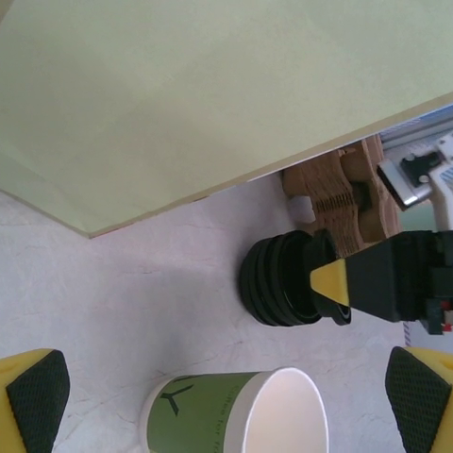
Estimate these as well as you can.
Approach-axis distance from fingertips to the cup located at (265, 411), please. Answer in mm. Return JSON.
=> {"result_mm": 113}
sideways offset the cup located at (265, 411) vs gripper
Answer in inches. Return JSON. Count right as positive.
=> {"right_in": 1.2}
